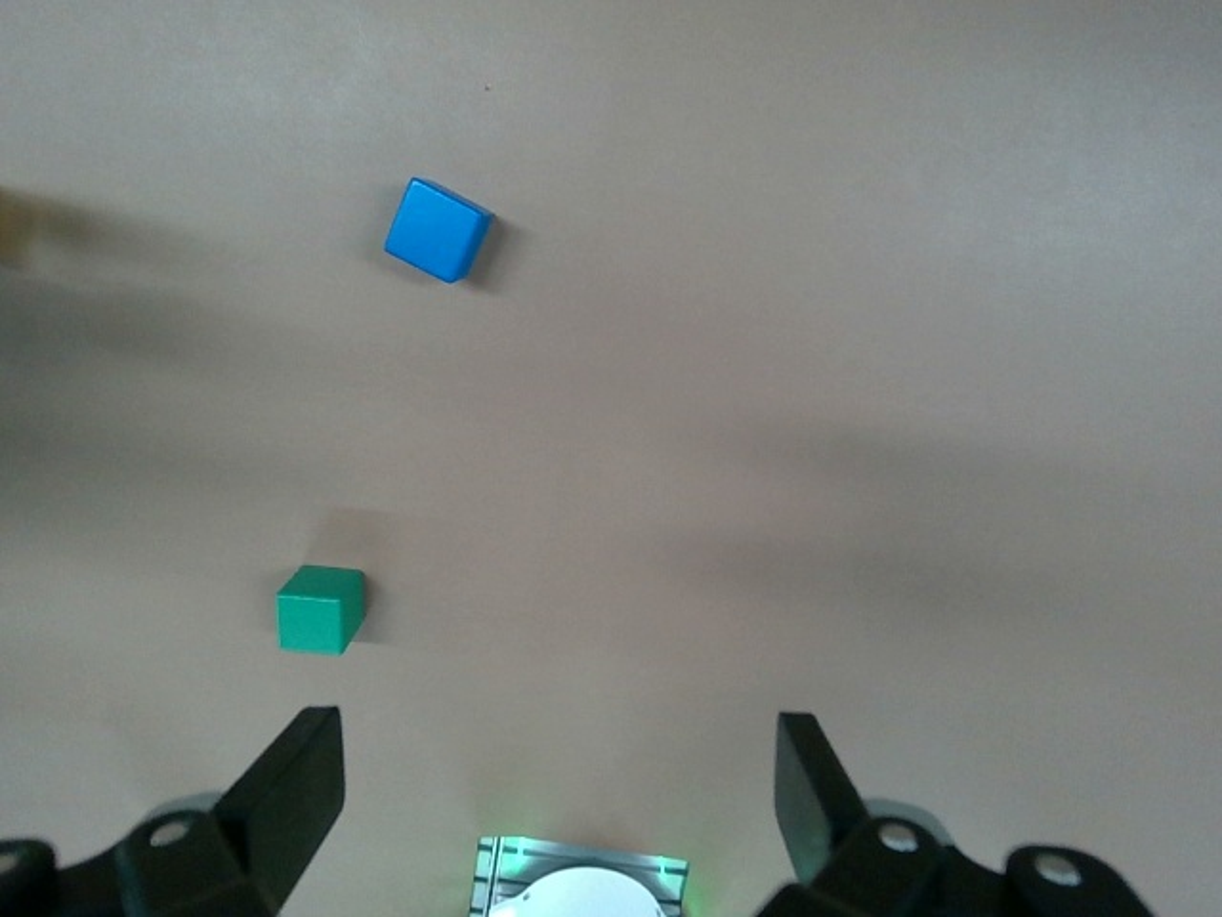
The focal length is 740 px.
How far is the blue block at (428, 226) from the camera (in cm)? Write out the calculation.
Physical size ≈ 5.5 cm
Endpoints: (397, 211), (477, 251)
Apparent size = √((477 - 397)² + (251 - 211)²) = 89 px
Depth = focal length · physical size / apparent size = 740 · 5.5 / 89 = 45.7 cm
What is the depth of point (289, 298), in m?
0.53
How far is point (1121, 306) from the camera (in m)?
0.54
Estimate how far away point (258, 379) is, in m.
0.55
